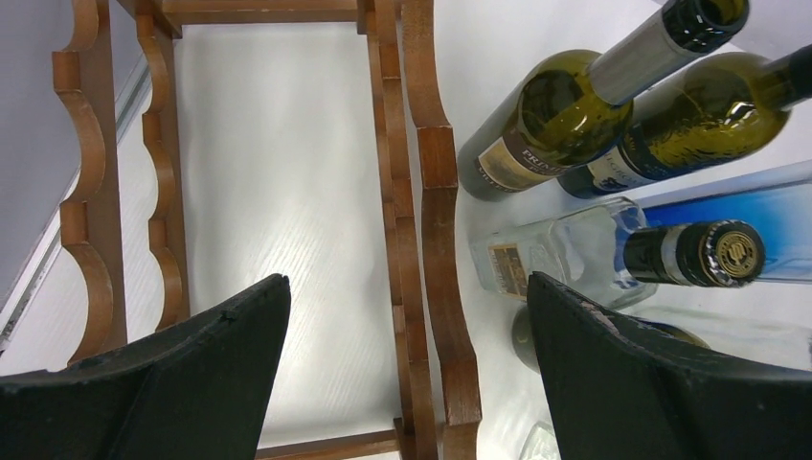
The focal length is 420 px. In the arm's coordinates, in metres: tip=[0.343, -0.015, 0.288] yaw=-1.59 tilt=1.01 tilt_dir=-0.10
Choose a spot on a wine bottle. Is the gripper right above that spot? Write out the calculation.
Wine bottle: pixel (556, 125)
Where the gripper would land: (372, 281)
Gap right in the picture ≈ 0.104 m
Gap up in the picture ≈ 0.096 m
Picture right, in the arm's axes = (cos(yaw), sin(yaw)) = (cos(-1.59), sin(-1.59)) = (-0.019, -1.000)
Picture up, in the arm's axes = (-sin(yaw), cos(yaw)) = (1.000, -0.019)
Move = gap right × picture right + gap up × picture up = 0.104 × (-0.019, -1.000) + 0.096 × (1.000, -0.019) = (0.094, -0.106) m
New position = tip + move = (0.343, -0.015) + (0.094, -0.106) = (0.437, -0.121) m
Distance to move = √(0.094² + (-0.106)²) = 0.142 m
Lined up (within 0.02 m)? 0.142 ≥ 0.02, so no
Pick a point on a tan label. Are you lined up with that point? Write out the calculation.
Tan label: pixel (508, 270)
Where the gripper would land: (372, 281)
Gap right in the picture ≈ 0.106 m
Gap up in the picture ≈ 0.008 m
Picture right, in the arm's axes = (cos(yaw), sin(yaw)) = (cos(-1.59), sin(-1.59)) = (-0.019, -1.000)
Picture up, in the arm's axes = (-sin(yaw), cos(yaw)) = (1.000, -0.019)
Move = gap right × picture right + gap up × picture up = 0.106 × (-0.019, -1.000) + 0.008 × (1.000, -0.019) = (0.006, -0.106) m
New position = tip + move = (0.343, -0.015) + (0.006, -0.106) = (0.349, -0.121) m
Distance to move = √(0.006² + (-0.106)²) = 0.106 m
Lined up (within 0.02 m)? 0.106 ≥ 0.02, so no
